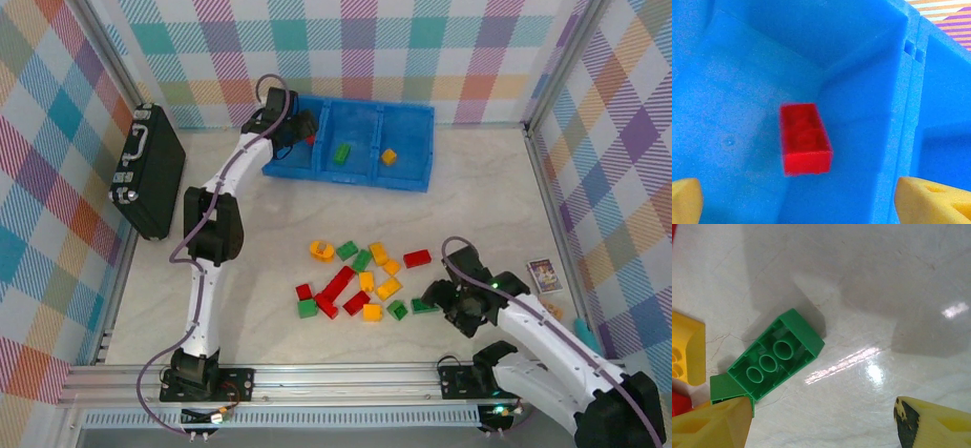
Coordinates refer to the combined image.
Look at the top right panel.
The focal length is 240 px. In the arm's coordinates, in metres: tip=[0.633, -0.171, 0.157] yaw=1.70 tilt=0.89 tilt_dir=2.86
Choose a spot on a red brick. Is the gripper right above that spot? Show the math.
Red brick: pixel (804, 138)
Spot straight below the gripper: (731, 187)
Gap right in the image ~ 0.032 m
Gap up in the image ~ 0.032 m
Image right, in the arm's axes = (cos(yaw), sin(yaw)) = (cos(1.70), sin(1.70)) = (-0.129, 0.992)
Image up, in the arm's axes = (-sin(yaw), cos(yaw)) = (-0.992, -0.129)
Move = gap right * image right + gap up * image up = 0.032 * (-0.129, 0.992) + 0.032 * (-0.992, -0.129) = (-0.036, 0.028) m
Target = tip + move = (0.633, -0.171) + (-0.036, 0.028) = (0.597, -0.143) m
Length of the move = sqrt((-0.036)**2 + 0.028**2) = 0.046 m
Lined up (within 0.02 m)? 0.046 >= 0.02, so no
